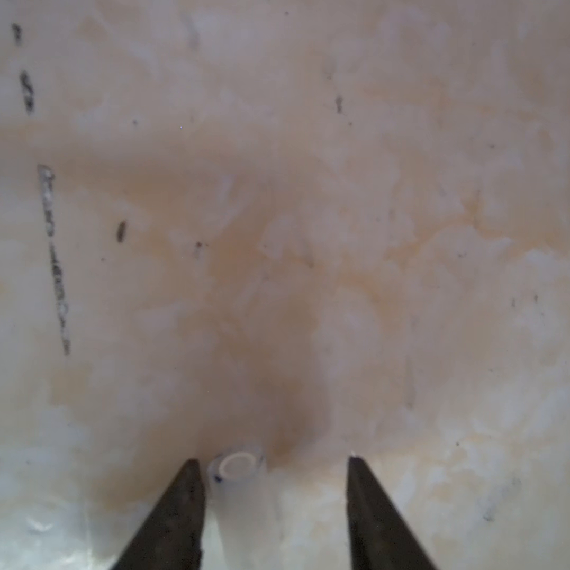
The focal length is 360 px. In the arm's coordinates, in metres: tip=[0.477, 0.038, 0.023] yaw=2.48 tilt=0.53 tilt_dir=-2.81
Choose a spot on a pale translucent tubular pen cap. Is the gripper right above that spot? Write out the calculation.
Pale translucent tubular pen cap: pixel (242, 494)
Spot straight below the gripper: (267, 470)
Error right in the picture ≈ -0.008 m
Error up in the picture ≈ -0.005 m
Picture right, in the arm's axes = (cos(yaw), sin(yaw)) = (cos(2.48), sin(2.48)) = (-0.789, 0.614)
Picture up, in the arm's axes = (-sin(yaw), cos(yaw)) = (-0.614, -0.789)
Move = error right × picture right + error up × picture up = -0.008 × (-0.789, 0.614) + (-0.005) × (-0.614, -0.789) = (0.009, -0.001) m
Goal = tip + move = (0.477, 0.038) + (0.009, -0.001) = (0.486, 0.037) m
Length of the move = √(0.009² + (-0.001)²) = 0.009 m
Lined up (within 0.02 m)? 0.009 < 0.02, so yes
